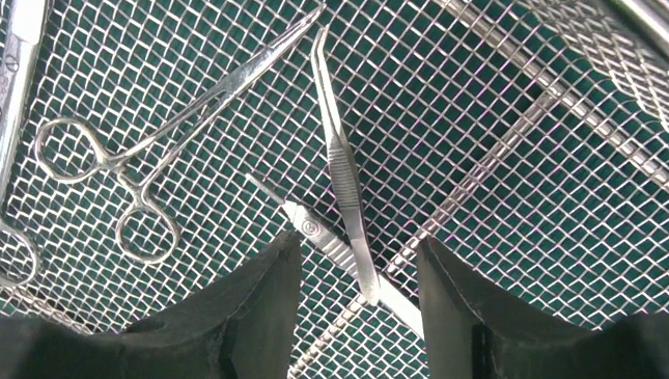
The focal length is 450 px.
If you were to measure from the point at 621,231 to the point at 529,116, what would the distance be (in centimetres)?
5.3

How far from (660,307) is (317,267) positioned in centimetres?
12.6

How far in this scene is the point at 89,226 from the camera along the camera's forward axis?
7.45 inches

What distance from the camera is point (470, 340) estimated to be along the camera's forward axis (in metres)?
0.071

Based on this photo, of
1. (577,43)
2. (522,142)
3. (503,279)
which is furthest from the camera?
(503,279)

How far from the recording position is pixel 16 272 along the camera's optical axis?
0.207 meters

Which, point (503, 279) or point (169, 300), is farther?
point (169, 300)

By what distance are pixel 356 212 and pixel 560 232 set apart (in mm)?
72

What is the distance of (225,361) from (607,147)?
13.0 centimetres

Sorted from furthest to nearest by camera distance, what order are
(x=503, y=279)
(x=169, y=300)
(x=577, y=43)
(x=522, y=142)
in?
(x=169, y=300), (x=503, y=279), (x=522, y=142), (x=577, y=43)

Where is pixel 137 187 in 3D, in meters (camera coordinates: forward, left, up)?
(0.172, 0.073, 0.001)

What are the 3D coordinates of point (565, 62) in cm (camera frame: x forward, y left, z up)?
(12.9, -6.9, 3.8)

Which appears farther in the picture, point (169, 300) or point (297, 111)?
point (169, 300)

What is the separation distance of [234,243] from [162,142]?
46mm

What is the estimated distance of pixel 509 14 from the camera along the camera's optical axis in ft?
0.417

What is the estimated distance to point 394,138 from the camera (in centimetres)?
14.8

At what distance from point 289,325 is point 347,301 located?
2.25 inches

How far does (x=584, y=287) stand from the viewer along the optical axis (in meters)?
0.156

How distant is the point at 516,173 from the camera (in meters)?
0.145

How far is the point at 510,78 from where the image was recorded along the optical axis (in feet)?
0.443

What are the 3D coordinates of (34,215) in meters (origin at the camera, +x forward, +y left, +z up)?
(0.192, 0.123, -0.011)

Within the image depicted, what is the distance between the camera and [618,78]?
0.119 m
